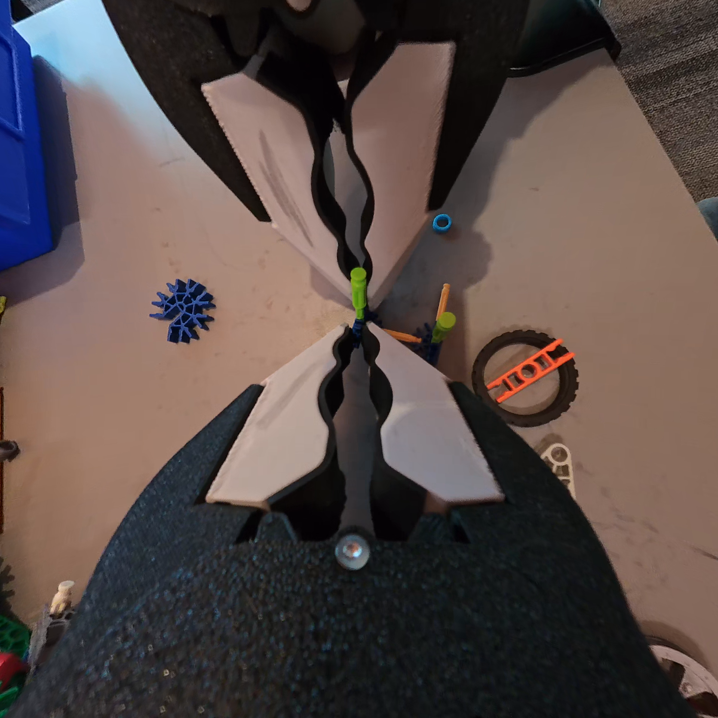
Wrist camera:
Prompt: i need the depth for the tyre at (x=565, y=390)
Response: It's about 13.6 cm away.

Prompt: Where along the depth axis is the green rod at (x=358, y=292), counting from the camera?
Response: Close to 12.8 cm.

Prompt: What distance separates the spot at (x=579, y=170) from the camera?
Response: Roughly 15.7 cm.

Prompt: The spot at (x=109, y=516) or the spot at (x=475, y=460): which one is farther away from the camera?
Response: Looks like the spot at (x=109, y=516).

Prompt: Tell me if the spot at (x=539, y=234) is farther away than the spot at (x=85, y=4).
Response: no

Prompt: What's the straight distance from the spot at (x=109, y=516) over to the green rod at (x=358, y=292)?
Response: 18.2 cm or so.

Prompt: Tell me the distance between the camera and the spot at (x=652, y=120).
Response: Looks like 87.6 cm.

